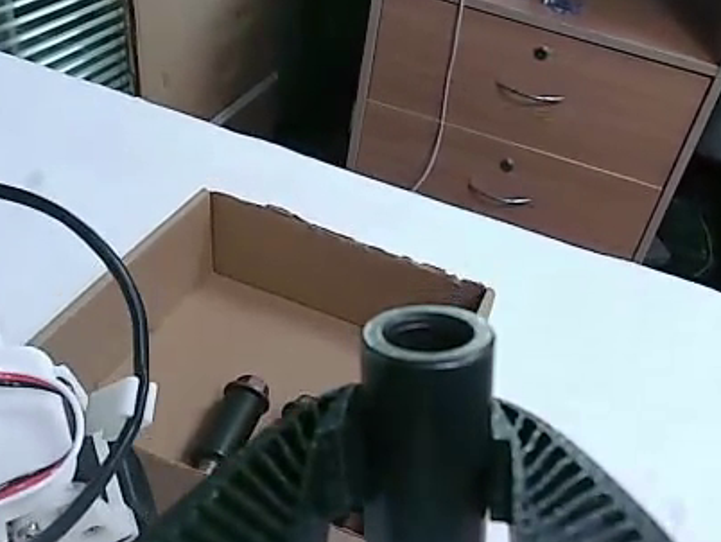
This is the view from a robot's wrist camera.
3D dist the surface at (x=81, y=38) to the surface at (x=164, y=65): 0.9 feet
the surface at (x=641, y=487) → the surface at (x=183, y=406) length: 0.7 feet
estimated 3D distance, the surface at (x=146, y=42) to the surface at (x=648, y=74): 3.2 feet
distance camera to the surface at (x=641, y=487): 1.2 feet
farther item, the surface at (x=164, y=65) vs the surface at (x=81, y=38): the surface at (x=164, y=65)
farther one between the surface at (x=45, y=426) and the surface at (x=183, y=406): the surface at (x=183, y=406)
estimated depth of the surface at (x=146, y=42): 5.5 feet
